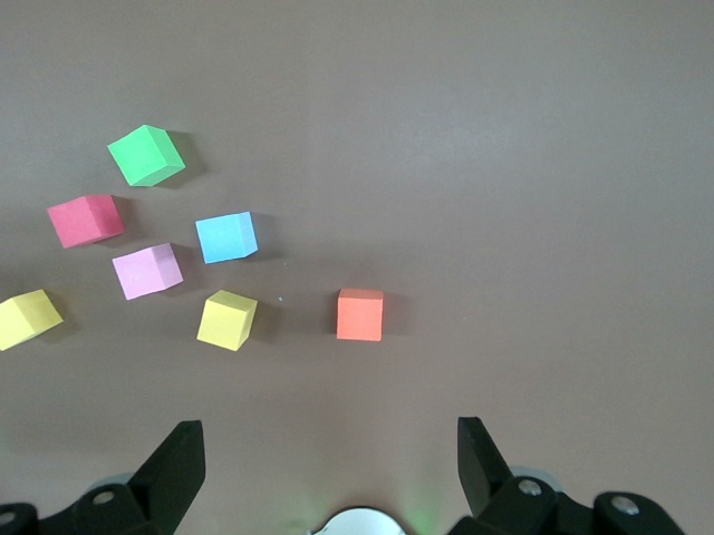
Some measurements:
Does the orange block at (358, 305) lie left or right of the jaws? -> Right, no doubt.
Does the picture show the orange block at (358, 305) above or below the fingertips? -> The orange block at (358, 305) appears above the fingertips in the picture.
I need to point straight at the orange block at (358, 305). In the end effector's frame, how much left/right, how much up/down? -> Move 0.5 inches right and 1.6 inches down.
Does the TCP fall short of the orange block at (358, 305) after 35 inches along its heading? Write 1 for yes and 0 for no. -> 0
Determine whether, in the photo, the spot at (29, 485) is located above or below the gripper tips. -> The spot at (29, 485) appears below the gripper tips in the photo.
